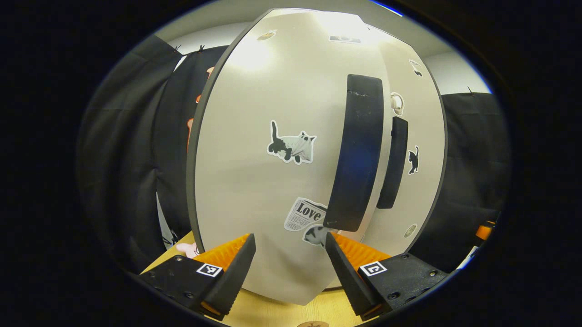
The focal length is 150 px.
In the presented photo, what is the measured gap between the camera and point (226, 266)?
0.074 metres

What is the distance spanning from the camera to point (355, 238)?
11.6 centimetres

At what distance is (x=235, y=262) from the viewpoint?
82 mm

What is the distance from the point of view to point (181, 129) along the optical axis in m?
0.577

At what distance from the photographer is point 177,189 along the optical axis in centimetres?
59.7

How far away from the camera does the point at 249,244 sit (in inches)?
4.81

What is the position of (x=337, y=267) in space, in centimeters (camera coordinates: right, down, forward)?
(4.0, 9.9, 9.0)

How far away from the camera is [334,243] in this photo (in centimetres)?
11.1

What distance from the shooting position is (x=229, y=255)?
90 millimetres

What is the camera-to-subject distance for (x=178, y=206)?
60.2 cm

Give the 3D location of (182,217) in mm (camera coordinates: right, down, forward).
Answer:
(-617, 337, 610)

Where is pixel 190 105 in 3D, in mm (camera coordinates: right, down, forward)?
(-531, -364, 576)
